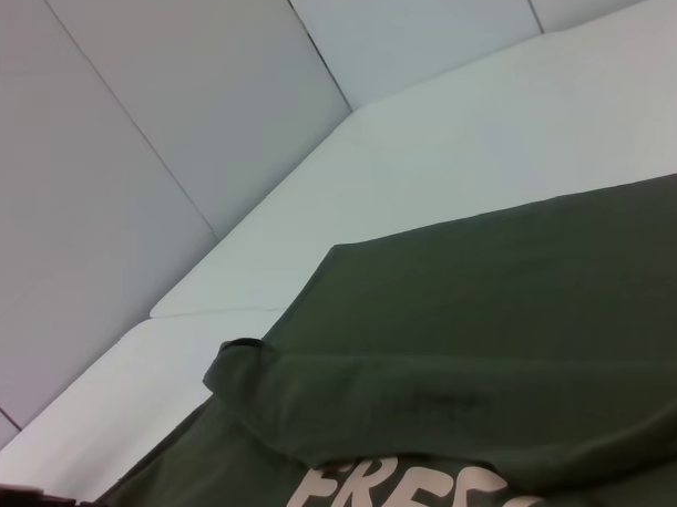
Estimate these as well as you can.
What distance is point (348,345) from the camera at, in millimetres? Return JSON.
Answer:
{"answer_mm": 548}
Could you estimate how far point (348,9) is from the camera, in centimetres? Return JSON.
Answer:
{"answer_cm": 115.4}
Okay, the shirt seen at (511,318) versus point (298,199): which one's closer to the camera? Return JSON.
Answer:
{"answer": "shirt seen at (511,318)"}
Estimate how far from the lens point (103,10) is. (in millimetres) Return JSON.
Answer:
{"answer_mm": 964}
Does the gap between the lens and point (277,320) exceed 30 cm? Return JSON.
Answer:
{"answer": true}
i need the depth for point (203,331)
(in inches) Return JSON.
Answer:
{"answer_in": 30.2}
